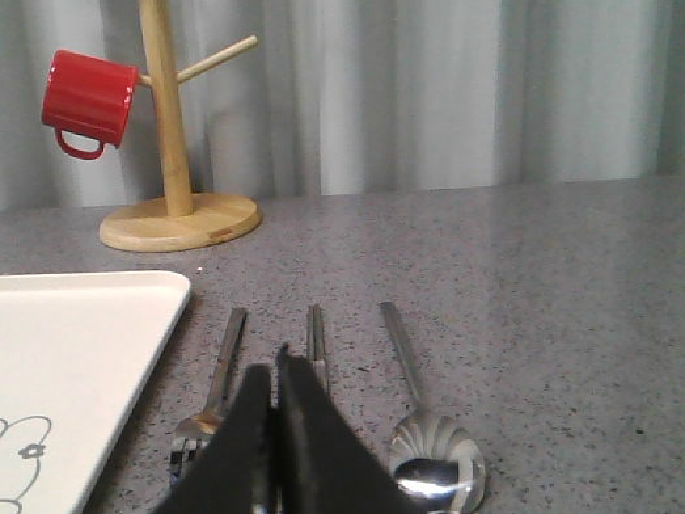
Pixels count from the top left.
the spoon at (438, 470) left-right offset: right 62 mm
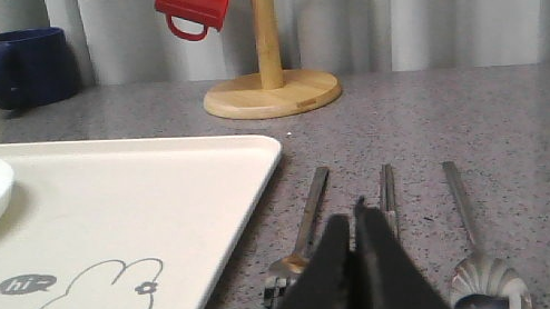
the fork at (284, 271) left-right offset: left 35 mm
